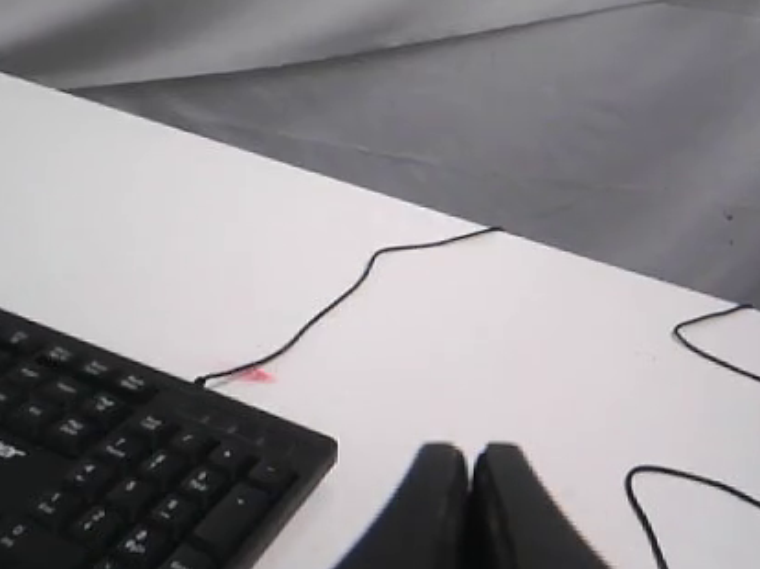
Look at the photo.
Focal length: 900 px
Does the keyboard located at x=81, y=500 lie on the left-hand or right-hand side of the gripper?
Left
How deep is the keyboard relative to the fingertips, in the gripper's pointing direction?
20 centimeters
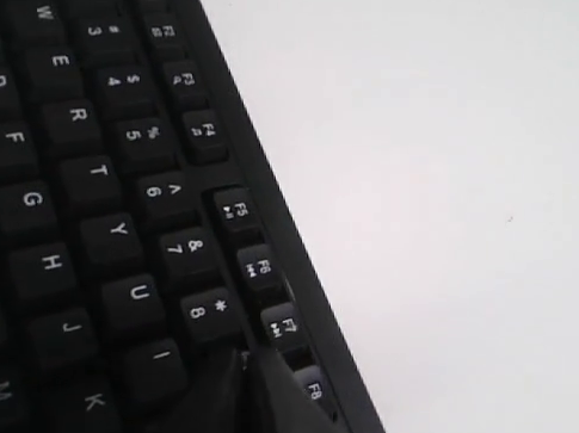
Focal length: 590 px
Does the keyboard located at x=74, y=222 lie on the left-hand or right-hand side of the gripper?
Left
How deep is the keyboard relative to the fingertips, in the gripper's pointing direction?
5 centimeters
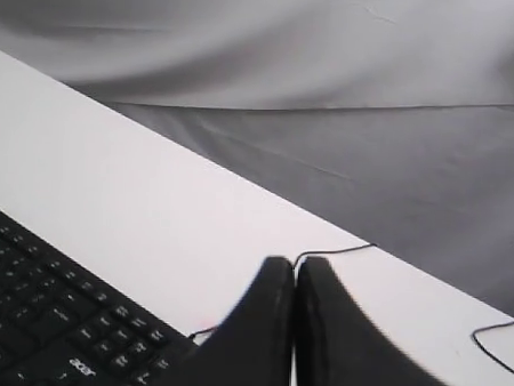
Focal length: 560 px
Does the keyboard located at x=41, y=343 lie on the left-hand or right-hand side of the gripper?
Left
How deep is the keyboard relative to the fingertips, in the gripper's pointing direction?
25 centimeters
